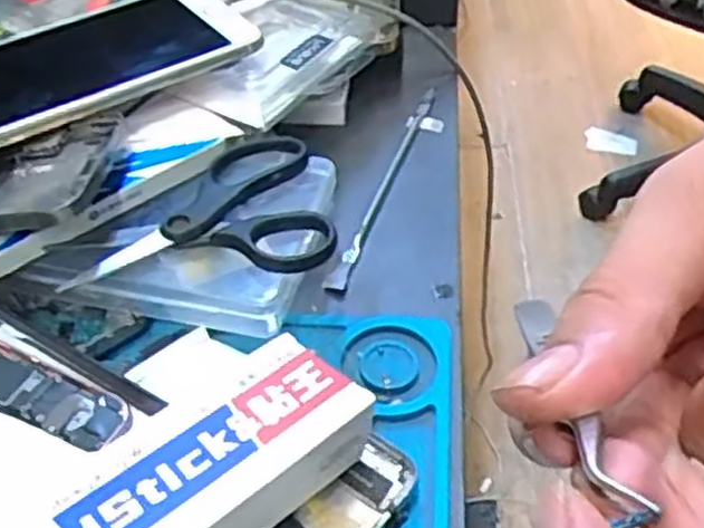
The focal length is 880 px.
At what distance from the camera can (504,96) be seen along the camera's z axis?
73.49 inches

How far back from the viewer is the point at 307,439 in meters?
0.290

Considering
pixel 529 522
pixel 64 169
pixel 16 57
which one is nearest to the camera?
pixel 64 169

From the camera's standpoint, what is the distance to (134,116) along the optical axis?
409mm

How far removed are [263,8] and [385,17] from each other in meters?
0.074

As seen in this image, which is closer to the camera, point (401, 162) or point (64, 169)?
point (64, 169)

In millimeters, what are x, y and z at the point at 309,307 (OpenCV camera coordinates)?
(-19, 20, 397)

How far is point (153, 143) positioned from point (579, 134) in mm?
1551

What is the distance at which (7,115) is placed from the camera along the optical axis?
0.380m

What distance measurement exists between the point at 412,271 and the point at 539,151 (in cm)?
142.9

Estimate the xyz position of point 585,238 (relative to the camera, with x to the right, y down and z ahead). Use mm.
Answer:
(393, -43, 1504)

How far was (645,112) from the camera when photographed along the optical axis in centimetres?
176.0

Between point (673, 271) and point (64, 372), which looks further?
point (64, 372)

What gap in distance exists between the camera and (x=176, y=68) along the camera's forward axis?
0.409 meters

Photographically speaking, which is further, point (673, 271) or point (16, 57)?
point (16, 57)

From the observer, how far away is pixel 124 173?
0.387 m

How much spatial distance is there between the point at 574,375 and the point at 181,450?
0.149 metres

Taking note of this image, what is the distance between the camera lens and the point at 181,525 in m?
0.257

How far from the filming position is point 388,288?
405 millimetres

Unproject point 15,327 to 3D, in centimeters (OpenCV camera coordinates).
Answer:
(-14.0, 2.6, 36.2)

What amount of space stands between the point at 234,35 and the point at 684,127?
1.519 m

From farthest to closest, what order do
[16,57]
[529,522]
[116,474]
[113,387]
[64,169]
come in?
[529,522] > [16,57] > [64,169] > [113,387] > [116,474]

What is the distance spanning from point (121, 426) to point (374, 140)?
0.751 feet
